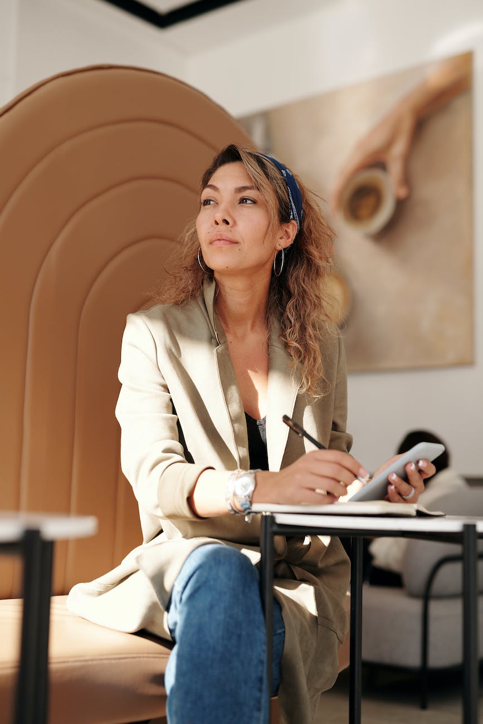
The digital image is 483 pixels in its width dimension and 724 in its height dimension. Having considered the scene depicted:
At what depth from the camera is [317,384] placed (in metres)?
1.80

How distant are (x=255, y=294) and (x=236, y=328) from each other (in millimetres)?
97

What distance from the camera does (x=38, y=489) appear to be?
1860 mm

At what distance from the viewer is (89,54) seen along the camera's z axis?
4836mm

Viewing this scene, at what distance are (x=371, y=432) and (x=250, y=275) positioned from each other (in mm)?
2615

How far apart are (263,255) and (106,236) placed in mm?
485

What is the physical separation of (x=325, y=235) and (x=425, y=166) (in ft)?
7.52

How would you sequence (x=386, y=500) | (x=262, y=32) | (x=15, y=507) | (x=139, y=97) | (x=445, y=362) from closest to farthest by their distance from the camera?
(x=386, y=500), (x=15, y=507), (x=139, y=97), (x=445, y=362), (x=262, y=32)

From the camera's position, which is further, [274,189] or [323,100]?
[323,100]

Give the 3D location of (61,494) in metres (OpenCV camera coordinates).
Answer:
(-0.43, 0.31, 1.90)

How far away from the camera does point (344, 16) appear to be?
15.3 ft

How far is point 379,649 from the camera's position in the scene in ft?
10.2

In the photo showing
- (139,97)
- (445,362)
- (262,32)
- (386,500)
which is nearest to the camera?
(386,500)

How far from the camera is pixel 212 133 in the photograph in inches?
94.6

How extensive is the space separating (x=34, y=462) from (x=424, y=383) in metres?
2.67

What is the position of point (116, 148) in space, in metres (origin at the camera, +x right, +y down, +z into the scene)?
(-0.33, -0.57, 2.13)

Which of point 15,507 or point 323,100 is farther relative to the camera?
point 323,100

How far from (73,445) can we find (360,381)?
8.66 ft

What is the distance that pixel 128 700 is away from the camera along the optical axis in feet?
4.52

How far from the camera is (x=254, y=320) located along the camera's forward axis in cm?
188

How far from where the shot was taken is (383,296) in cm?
427

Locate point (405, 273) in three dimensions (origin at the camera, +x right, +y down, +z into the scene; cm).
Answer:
(86, -46, 419)

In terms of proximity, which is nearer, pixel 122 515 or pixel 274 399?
pixel 274 399
